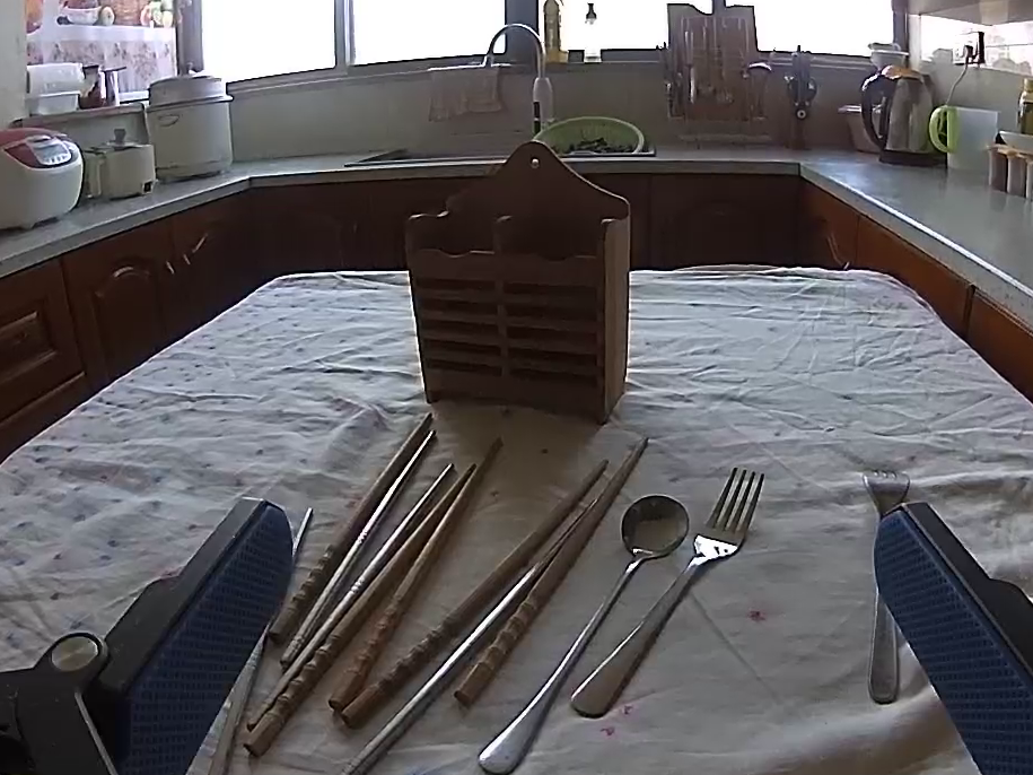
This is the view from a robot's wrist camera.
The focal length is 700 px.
Test: the wooden slatted utensil holder width greater than 2.5 in? Reply YES or NO.
Answer:
YES.
From the camera, how far is the spoon?
Answer:
11.5 in.
Tell me which of the fork and the wooden slatted utensil holder sits nearer to the lens.
Answer:
The fork.
